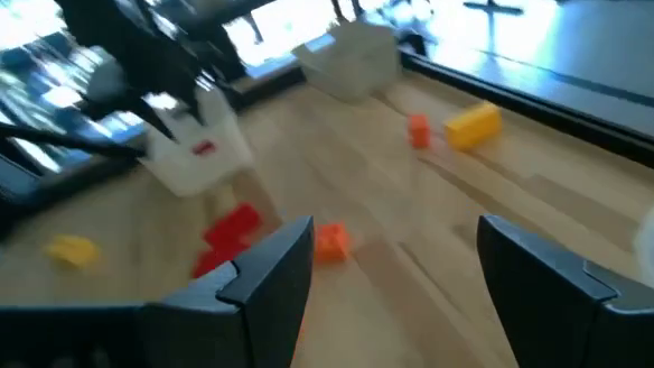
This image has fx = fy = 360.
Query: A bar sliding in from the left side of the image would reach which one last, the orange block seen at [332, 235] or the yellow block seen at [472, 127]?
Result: the yellow block
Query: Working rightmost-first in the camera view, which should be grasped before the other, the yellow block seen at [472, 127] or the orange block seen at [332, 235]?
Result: the yellow block
